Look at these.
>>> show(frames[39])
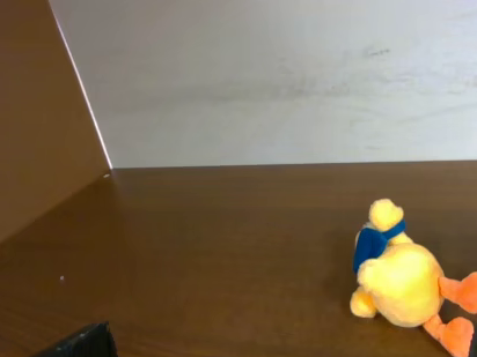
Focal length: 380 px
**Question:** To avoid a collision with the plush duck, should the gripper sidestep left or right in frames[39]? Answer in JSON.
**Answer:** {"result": "left"}

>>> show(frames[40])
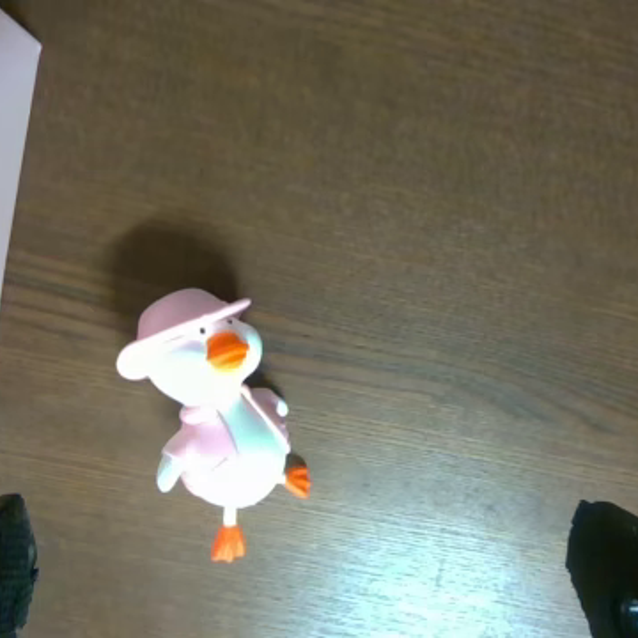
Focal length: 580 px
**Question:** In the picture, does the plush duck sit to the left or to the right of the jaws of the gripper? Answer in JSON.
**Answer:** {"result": "left"}

